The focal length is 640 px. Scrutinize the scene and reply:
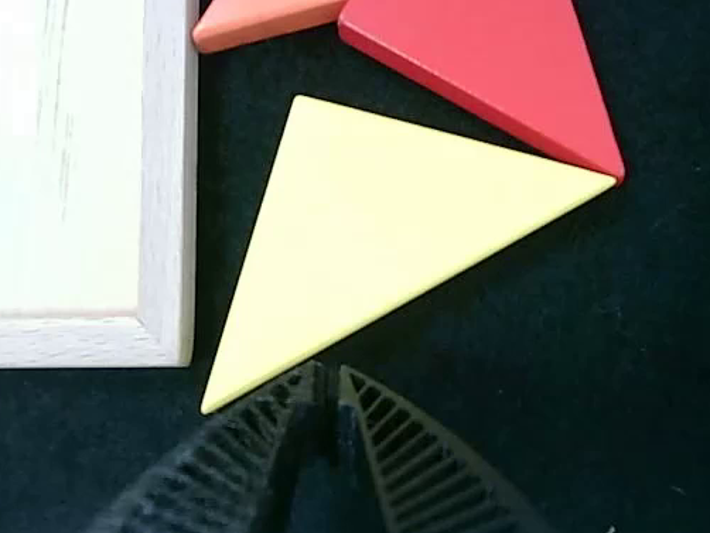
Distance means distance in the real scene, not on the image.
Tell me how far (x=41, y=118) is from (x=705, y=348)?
152mm

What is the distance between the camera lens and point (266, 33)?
0.474 ft

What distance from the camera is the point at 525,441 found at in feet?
0.44

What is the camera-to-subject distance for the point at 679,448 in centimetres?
13.2

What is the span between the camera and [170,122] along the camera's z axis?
142mm

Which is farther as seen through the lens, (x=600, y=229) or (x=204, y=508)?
(x=600, y=229)

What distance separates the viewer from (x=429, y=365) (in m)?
0.14

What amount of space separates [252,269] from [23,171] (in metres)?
0.06

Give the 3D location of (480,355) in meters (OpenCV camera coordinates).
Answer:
(0.027, 0.019, 0.137)

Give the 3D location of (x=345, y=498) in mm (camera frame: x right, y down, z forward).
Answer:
(-2, 49, 134)

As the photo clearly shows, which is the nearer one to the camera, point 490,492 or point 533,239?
point 490,492

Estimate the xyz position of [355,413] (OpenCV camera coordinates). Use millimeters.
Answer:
(0, 26, 113)

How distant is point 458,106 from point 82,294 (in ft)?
0.30

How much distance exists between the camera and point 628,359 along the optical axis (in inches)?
5.30

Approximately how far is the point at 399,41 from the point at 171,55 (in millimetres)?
50

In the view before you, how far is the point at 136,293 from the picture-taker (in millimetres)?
140

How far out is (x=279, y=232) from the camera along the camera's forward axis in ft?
0.45

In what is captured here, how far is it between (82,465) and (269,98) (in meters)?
0.09

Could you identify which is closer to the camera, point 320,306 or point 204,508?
point 204,508

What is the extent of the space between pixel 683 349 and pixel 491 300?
0.04 metres

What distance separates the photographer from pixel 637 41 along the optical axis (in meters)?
0.14
